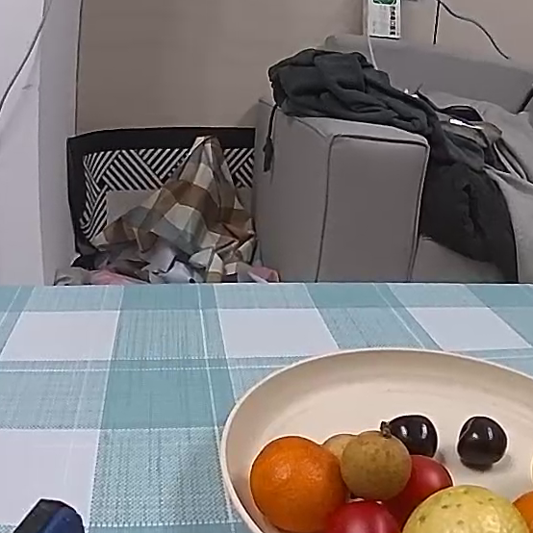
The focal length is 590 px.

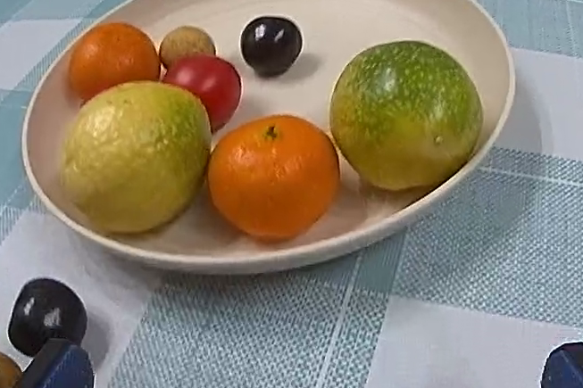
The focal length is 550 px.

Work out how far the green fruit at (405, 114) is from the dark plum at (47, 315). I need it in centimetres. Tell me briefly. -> Looks like 12.0 cm.
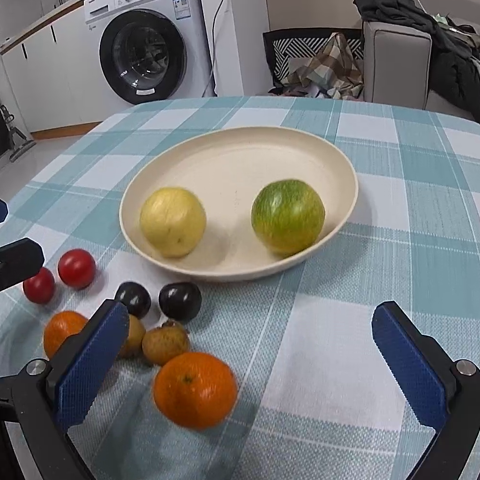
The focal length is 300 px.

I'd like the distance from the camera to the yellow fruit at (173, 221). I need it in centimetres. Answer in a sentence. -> It's about 18.1 cm away.
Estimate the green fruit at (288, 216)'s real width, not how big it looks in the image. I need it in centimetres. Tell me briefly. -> Probably around 4.7 cm.
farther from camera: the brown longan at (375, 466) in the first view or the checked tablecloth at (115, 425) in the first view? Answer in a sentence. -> My answer is the checked tablecloth.
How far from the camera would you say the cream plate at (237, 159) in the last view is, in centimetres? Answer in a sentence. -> It's about 29.8 cm away.
